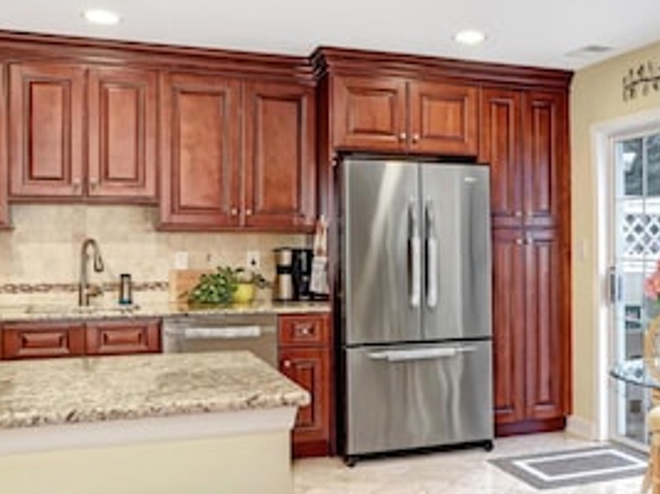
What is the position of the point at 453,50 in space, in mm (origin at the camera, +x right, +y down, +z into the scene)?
(746, -1164, 4499)

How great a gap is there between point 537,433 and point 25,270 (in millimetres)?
3287

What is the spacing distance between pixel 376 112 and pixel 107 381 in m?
3.00

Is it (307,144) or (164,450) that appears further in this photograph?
(307,144)

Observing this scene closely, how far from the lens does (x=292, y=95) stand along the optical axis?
4783 mm

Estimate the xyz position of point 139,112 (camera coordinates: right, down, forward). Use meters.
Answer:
(-1.05, -0.77, 4.60)

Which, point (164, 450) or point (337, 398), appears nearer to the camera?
point (164, 450)

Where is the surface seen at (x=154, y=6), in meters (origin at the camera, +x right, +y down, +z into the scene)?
(-0.80, -1.14, 3.81)

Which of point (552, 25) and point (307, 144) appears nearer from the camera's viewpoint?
point (552, 25)

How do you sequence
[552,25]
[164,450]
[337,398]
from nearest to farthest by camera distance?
[164,450] < [552,25] < [337,398]

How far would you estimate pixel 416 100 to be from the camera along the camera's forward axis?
185 inches

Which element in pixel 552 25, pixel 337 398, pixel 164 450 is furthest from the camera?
pixel 337 398

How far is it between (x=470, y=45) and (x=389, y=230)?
1165mm

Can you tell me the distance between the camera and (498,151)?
4.86 metres

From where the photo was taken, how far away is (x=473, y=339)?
4609 millimetres

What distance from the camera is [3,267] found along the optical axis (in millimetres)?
4752

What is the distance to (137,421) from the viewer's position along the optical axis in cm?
184

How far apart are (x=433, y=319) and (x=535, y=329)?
82 cm

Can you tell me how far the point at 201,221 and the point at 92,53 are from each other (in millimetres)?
1092

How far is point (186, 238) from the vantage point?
4.95 meters

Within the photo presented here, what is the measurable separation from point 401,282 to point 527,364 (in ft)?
3.63

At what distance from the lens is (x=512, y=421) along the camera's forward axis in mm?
4865

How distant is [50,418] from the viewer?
5.57ft
